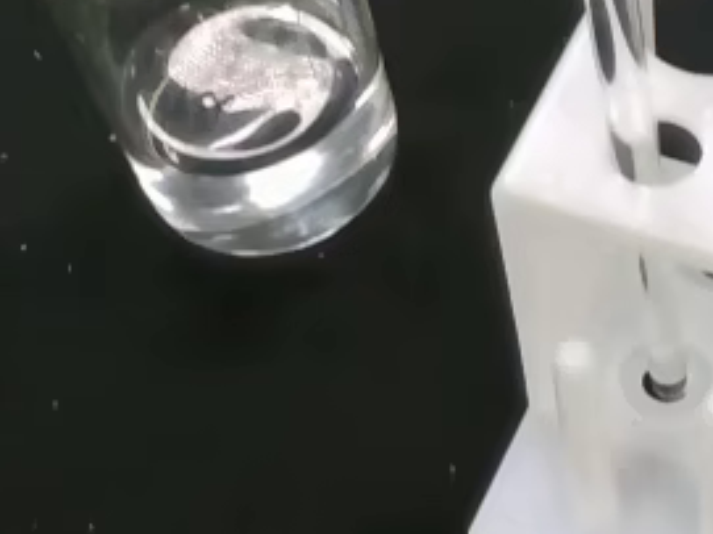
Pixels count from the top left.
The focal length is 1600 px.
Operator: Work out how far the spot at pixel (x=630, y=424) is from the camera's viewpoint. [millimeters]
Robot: Roughly 330 millimeters.
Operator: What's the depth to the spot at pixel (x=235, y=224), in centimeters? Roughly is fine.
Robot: Roughly 37 centimeters.
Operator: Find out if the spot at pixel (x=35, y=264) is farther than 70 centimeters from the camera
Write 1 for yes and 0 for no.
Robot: 0
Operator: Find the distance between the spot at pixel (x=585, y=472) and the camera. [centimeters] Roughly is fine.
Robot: Roughly 30 centimeters.
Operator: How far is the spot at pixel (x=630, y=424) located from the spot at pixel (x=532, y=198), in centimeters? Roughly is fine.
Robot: Roughly 8 centimeters.
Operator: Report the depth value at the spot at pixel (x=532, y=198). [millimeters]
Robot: Roughly 269 millimeters.
